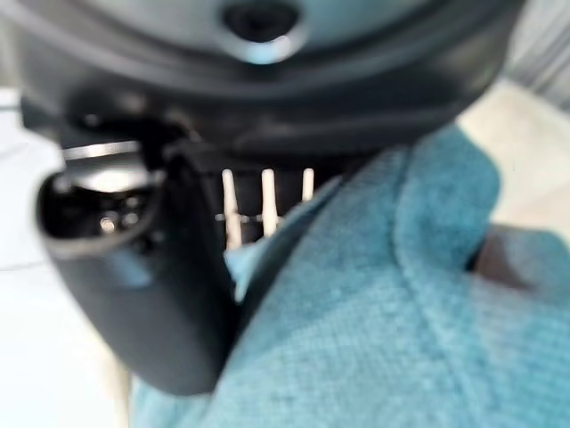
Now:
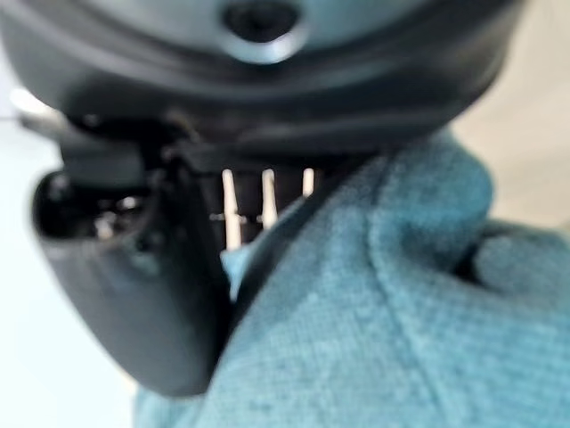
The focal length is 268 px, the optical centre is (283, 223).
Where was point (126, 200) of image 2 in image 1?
moved
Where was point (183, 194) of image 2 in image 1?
on the gripper
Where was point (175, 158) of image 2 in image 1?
on the gripper
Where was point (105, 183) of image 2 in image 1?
on the gripper
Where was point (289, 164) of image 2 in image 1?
on the gripper
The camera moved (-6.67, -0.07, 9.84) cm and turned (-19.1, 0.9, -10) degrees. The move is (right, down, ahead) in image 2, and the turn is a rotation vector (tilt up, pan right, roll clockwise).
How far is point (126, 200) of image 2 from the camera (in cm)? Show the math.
Same point in image 1: it moved, so can't triangulate
Depth ≈ 6.8 cm
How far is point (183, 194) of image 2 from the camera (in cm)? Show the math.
Same point in image 1: it moves with the camera, so can't triangulate
Depth ≈ 7.3 cm
